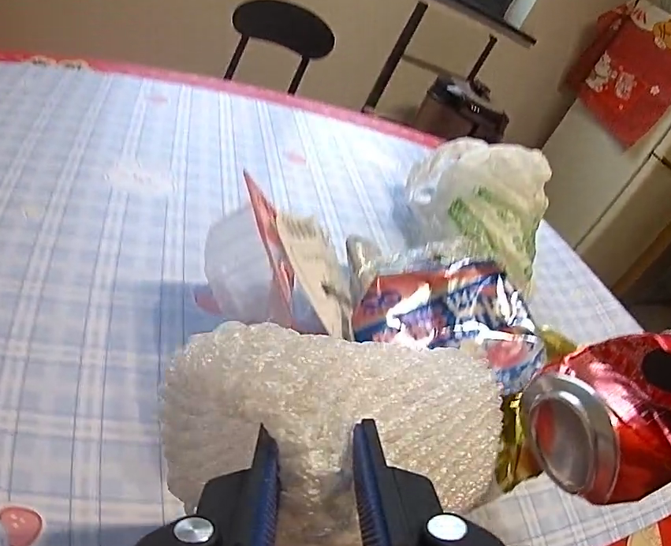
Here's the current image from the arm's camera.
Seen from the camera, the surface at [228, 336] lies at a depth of 14.6 centimetres.
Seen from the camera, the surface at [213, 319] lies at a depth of 34.1 centimetres.
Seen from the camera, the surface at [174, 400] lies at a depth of 13.9 centimetres.
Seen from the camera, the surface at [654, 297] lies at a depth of 275.9 centimetres.
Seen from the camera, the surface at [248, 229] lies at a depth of 26.4 centimetres.
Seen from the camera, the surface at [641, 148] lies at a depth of 147.9 centimetres.
